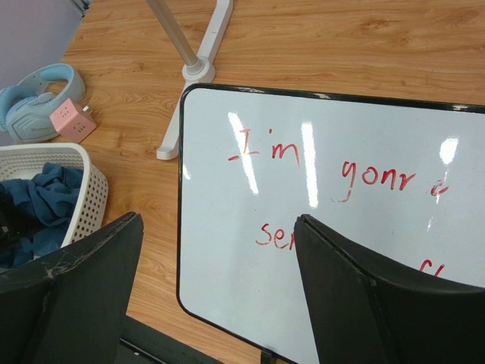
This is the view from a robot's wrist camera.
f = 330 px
Relative to the gripper, the whiteboard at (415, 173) is on the right.
The whiteboard lies ahead of the gripper tips, along the gripper axis, by 89 mm.
